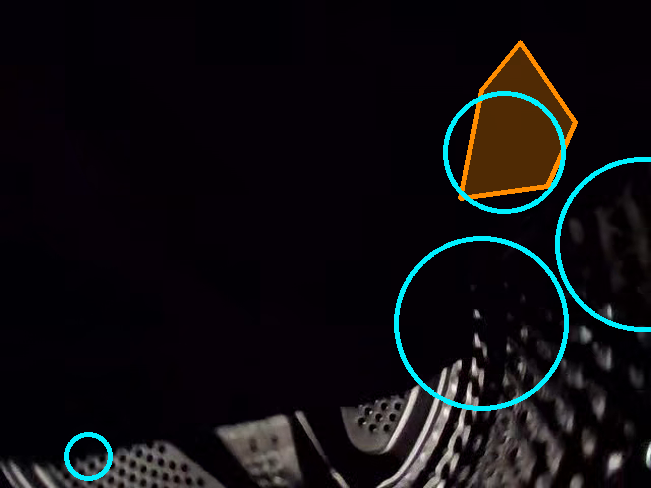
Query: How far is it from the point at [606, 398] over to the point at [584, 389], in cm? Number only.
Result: 1.1
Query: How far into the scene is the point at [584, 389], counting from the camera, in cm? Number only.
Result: 14.1
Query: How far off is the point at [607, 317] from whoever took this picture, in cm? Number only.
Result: 12.9
